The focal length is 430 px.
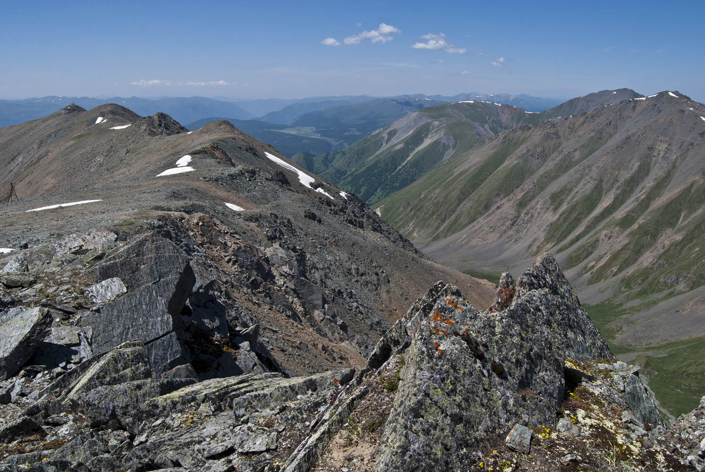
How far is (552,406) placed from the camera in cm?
918

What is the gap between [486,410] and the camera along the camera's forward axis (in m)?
8.30

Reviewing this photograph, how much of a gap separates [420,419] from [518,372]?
2.94 meters

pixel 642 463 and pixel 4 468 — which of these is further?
pixel 4 468

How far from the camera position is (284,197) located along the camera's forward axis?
224 ft

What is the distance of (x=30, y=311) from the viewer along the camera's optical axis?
14125 mm

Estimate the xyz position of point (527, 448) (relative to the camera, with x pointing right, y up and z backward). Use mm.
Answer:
(3198, -3879, -7840)

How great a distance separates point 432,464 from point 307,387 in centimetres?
583

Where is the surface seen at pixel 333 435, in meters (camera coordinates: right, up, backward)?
(-0.39, -4.07, -8.73)

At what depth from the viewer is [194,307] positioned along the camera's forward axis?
19.3 m

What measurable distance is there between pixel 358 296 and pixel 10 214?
35.8m

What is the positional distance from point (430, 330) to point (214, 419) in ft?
21.5

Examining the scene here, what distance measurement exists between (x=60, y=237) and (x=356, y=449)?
29479 millimetres

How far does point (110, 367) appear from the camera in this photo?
12.6 m

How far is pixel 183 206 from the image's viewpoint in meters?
45.0

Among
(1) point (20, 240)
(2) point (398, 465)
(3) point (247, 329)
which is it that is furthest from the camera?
(1) point (20, 240)

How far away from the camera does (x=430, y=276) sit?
226 feet

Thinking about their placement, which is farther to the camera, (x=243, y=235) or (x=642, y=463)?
(x=243, y=235)

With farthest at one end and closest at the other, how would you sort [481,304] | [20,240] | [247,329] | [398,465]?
[481,304] → [20,240] → [247,329] → [398,465]

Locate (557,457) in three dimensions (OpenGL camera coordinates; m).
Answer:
(3.76, -4.07, -7.87)

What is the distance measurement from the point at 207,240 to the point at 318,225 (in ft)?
86.1

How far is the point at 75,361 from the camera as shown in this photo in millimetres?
14180

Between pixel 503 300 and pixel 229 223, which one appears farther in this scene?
pixel 229 223
